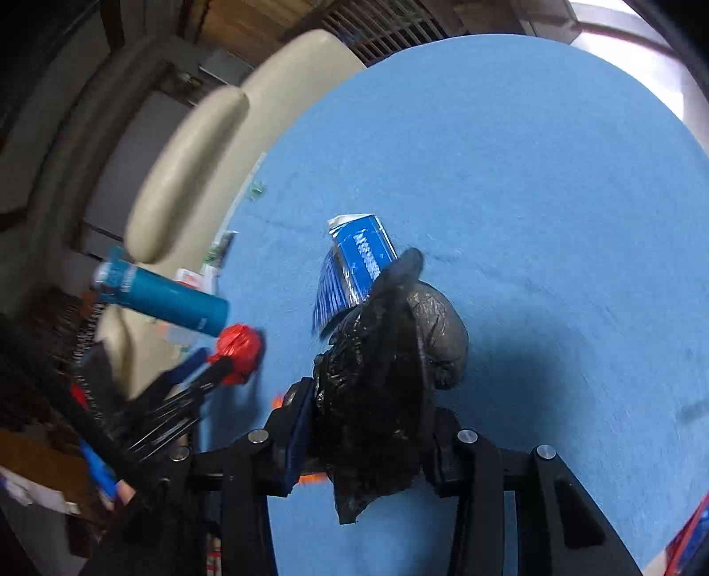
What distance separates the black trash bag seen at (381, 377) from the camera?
The camera is 3 inches from the black trash bag seen at (381, 377).
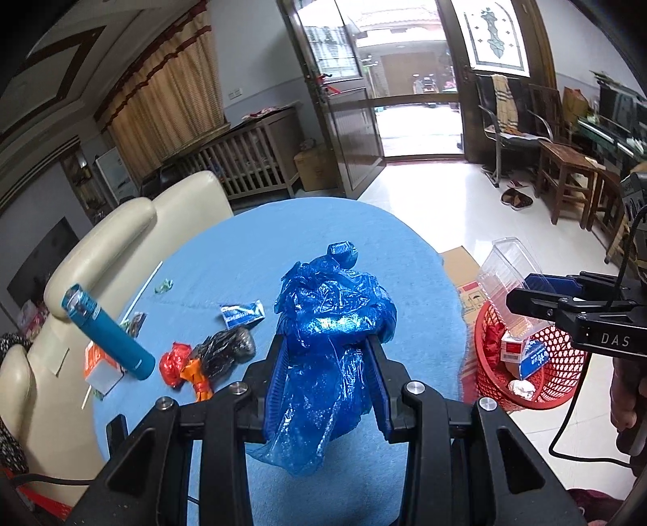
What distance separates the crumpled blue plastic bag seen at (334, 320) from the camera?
The camera is 4 inches from the crumpled blue plastic bag seen at (334, 320).
